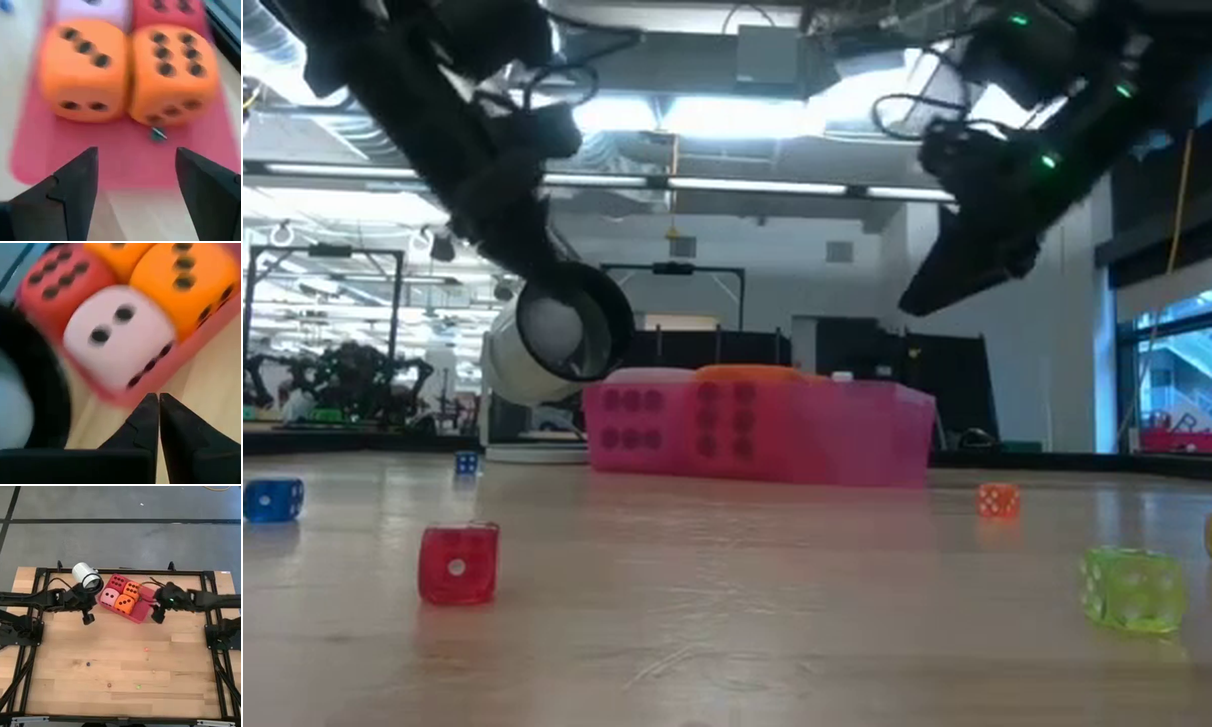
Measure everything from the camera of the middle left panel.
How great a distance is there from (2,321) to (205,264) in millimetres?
167

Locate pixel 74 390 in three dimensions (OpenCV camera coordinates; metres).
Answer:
(-0.052, 0.030, 0.262)

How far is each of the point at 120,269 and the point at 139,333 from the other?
87 mm

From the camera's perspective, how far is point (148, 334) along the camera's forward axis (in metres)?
0.180

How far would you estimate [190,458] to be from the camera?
0.060 meters

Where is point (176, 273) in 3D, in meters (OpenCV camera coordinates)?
(0.049, -0.079, 0.198)

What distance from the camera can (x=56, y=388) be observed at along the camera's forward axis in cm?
17.3

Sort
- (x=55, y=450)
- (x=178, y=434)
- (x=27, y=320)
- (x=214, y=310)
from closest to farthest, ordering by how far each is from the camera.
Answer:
(x=55, y=450), (x=178, y=434), (x=27, y=320), (x=214, y=310)

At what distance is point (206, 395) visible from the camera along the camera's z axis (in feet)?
0.745

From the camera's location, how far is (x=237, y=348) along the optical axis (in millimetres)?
239

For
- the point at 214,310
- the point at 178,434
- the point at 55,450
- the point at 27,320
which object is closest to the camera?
the point at 55,450

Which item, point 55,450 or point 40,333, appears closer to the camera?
point 55,450

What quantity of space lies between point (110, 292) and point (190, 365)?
0.113 meters

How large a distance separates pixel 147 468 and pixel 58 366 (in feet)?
0.486

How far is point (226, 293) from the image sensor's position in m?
0.199

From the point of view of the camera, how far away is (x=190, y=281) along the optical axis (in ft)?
0.629

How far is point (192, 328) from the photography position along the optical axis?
0.197 metres

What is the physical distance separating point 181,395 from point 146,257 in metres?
0.140

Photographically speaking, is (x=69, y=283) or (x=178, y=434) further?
(x=69, y=283)

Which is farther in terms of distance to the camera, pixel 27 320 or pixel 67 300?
pixel 67 300

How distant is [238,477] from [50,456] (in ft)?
0.101

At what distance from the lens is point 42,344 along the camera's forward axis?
0.169m

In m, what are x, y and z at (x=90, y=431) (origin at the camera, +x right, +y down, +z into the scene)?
(-0.030, 0.071, 0.239)
